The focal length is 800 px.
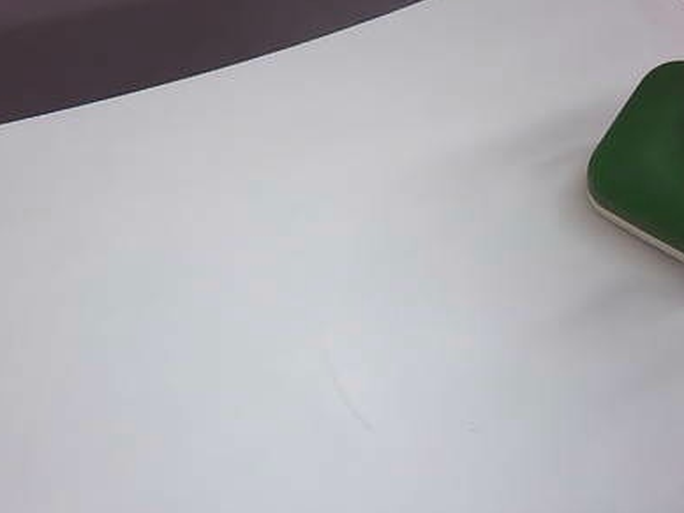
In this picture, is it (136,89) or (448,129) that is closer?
(448,129)

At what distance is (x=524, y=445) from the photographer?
38.9cm

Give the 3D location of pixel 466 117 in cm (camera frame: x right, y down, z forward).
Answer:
(7.7, -8.6, 50.5)

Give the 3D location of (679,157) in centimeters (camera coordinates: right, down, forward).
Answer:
(17.3, -5.0, 41.7)

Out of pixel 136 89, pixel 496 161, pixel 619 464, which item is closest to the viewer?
pixel 619 464

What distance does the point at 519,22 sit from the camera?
1.840 feet

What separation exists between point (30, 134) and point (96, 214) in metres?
0.06

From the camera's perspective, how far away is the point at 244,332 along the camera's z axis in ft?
1.32

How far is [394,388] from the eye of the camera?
15.57 inches

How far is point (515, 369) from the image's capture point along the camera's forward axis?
412 mm

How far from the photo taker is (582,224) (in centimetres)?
47.2

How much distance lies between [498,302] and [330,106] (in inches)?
6.25

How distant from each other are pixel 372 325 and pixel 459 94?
7.12 inches

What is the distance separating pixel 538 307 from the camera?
436mm

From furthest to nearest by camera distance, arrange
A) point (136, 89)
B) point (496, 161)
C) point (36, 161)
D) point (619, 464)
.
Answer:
point (136, 89)
point (496, 161)
point (36, 161)
point (619, 464)

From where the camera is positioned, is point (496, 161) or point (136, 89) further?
point (136, 89)

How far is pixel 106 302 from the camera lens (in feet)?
1.31

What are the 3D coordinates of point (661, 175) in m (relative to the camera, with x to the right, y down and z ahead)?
(0.165, -0.041, 0.417)

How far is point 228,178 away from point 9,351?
14.8 cm

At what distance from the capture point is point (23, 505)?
340 millimetres

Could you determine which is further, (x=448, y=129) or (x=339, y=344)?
(x=448, y=129)

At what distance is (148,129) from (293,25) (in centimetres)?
57.7

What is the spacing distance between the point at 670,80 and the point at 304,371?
24.8 centimetres
